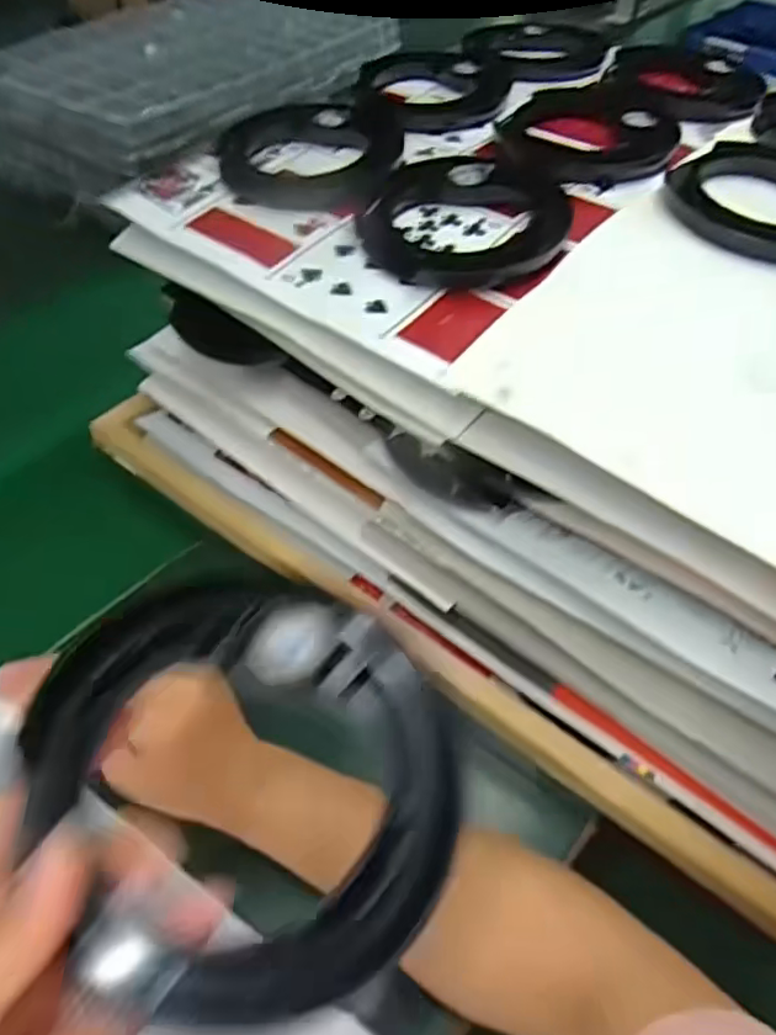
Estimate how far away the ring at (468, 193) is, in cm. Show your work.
Endpoints: (354, 223), (572, 223)
Physical size ≈ 13.8 cm
Size in the image = 572 − 354 = 218 px
Focal length ≈ 690 px
Depth = focal length × physical size ÷ size in the image = 690 × 13.8 ÷ 218 = 43.7 cm
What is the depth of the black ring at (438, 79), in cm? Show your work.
Endpoints: (358, 85), (511, 85)
Physical size ≈ 12.3 cm
Size in the image = 511 − 358 = 153 px
Depth = focal length × physical size ÷ size in the image = 690 × 12.3 ÷ 153 = 55.5 cm
